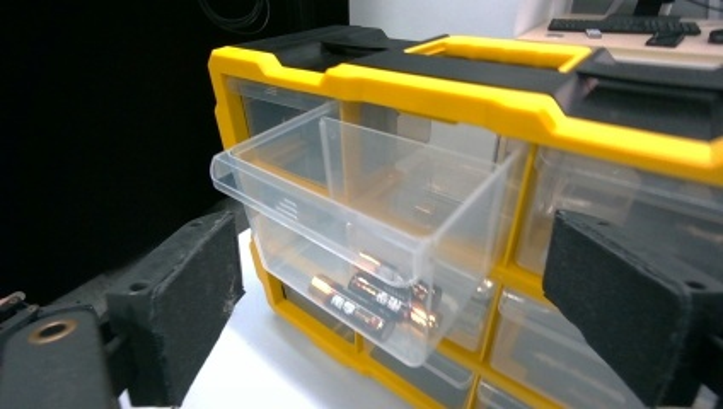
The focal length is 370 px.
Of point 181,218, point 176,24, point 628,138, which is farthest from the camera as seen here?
point 181,218

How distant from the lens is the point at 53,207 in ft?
3.613

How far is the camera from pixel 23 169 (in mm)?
1009

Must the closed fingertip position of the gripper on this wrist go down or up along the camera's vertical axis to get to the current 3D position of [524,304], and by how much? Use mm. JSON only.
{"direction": "down", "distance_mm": 52}

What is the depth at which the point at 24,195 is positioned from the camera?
3.394ft

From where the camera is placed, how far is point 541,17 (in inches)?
53.91

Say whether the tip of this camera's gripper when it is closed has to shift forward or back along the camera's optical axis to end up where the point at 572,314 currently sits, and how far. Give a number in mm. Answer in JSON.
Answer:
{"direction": "back", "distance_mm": 23}

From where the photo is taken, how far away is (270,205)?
0.505 ft

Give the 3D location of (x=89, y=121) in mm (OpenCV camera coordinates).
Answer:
(-801, -244, 1088)

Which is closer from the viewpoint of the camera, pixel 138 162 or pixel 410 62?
pixel 410 62

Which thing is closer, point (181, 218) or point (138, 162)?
point (138, 162)

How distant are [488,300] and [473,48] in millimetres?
189

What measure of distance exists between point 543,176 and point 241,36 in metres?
1.412

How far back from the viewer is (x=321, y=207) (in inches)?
5.47

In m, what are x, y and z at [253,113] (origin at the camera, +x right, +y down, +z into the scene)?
(-0.091, -0.077, 0.314)

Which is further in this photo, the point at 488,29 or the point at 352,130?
the point at 488,29

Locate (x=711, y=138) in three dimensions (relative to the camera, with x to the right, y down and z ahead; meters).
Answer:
(0.135, -0.025, 0.141)

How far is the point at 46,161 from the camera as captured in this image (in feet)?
3.425

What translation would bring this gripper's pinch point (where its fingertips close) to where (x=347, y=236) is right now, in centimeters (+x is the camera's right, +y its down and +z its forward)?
(-1.4, 0.5, 2.0)

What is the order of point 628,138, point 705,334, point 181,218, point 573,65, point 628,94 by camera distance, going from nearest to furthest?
point 705,334
point 628,138
point 628,94
point 573,65
point 181,218

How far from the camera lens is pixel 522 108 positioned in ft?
0.530

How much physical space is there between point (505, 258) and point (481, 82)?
3.91 inches

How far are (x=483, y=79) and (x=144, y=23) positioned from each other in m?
1.248

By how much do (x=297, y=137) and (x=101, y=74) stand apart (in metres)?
1.159

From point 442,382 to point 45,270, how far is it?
4.405ft

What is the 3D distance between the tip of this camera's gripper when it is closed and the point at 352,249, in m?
0.023

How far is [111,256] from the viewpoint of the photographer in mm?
1301
